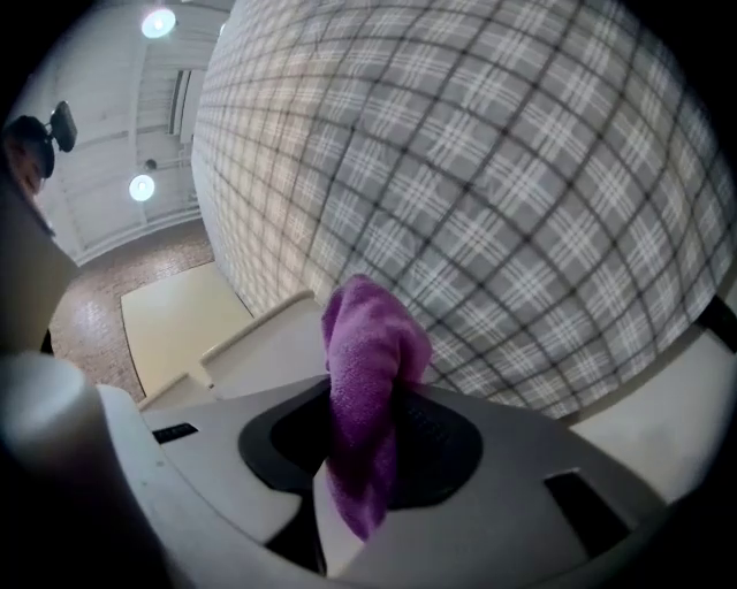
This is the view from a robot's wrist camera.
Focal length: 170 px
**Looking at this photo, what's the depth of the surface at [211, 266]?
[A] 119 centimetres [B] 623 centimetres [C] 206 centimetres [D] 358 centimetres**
A

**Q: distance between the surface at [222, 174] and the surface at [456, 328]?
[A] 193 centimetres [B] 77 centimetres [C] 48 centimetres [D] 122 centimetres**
B

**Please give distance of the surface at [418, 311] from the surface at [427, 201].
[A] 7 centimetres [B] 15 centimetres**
B

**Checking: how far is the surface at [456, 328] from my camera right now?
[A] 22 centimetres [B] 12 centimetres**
A

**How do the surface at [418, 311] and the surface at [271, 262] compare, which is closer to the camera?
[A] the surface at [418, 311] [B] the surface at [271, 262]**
A

